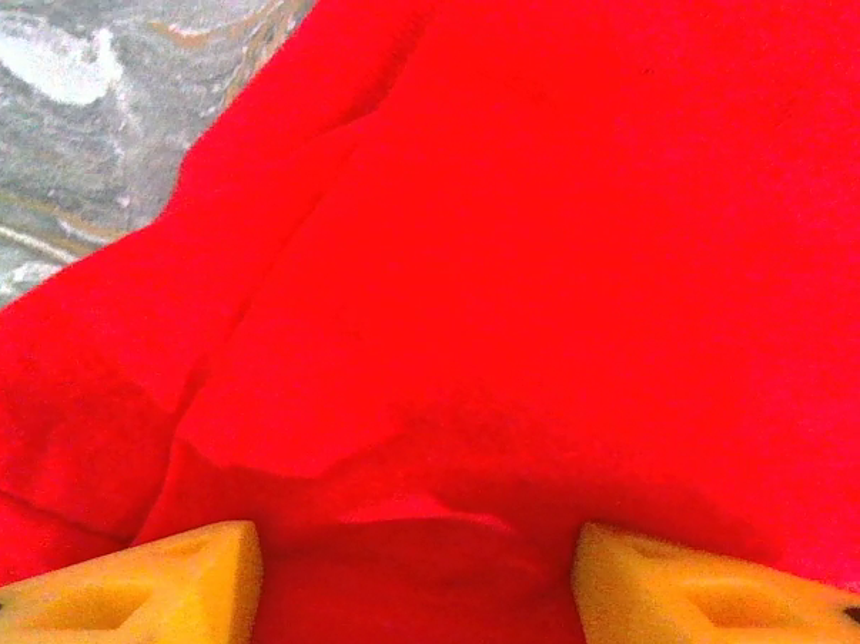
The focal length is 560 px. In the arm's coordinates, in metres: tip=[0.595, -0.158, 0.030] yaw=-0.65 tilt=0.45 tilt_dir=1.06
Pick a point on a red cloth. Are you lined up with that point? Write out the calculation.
Red cloth: at (497, 278)
Spot straight below the gripper: (418, 552)
Error right in the image ≈ 0.013 m
Error up in the image ≈ 0.045 m
Image right, in the arm's axes = (cos(yaw), sin(yaw)) = (cos(-0.65), sin(-0.65)) = (0.796, -0.605)
Image up, in the arm's axes = (-sin(yaw), cos(yaw)) = (0.605, 0.796)
Move = error right × image right + error up × image up = 0.013 × (0.796, -0.605) + 0.045 × (0.605, 0.796) = (0.038, 0.028) m
Goal = tip + move = (0.595, -0.158) + (0.038, 0.028) = (0.633, -0.130) m
Length of the move = √(0.038² + 0.028²) = 0.047 m
Lined up (within 0.02 m)? 0.047 ≥ 0.02, so no
